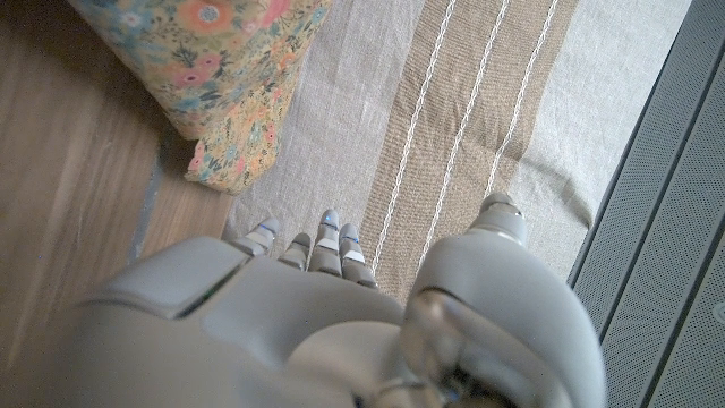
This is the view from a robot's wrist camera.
- closer to camera: pixel (x=623, y=144) or pixel (x=344, y=112)?
[A] pixel (x=623, y=144) [B] pixel (x=344, y=112)
- B
- How much distance separates the camera from pixel (x=547, y=132)?
[A] 224.7 cm [B] 114.1 cm [C] 58.0 cm [D] 29.4 cm
- C
- does the camera sit more than 50 cm from pixel (x=615, y=198)
[A] No [B] Yes
- B
- Along the viewing direction, how far away is pixel (x=659, y=257)?
[A] 102.3 cm [B] 54.6 cm
- A
- Less than 20 cm from the camera: is that where pixel (x=536, y=52) is?
[A] Yes [B] No
- B
- how about pixel (x=163, y=126), is it farther than 56 cm from the camera
[A] Yes [B] No
- B
- Determine the distance from pixel (x=547, y=132) to pixel (x=344, y=112).
[A] 169.2 cm [B] 88.7 cm [C] 46.6 cm
- C
